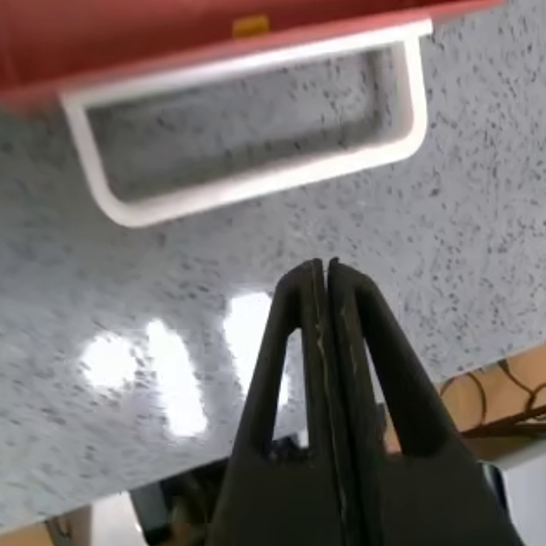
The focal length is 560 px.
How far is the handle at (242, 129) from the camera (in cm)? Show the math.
Actual size ~ 14.7 cm
Opposite edges: (82, 164), (423, 90)
Size in the image = sqrt((423 - 82)**2 + (164 - 90)**2) = 349 px
Depth = focal length * actual size / size in the image = 560 * 14.7 / 349 = 23.6 cm
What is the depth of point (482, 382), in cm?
128.0
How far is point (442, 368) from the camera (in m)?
0.322
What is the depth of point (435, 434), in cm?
8.5
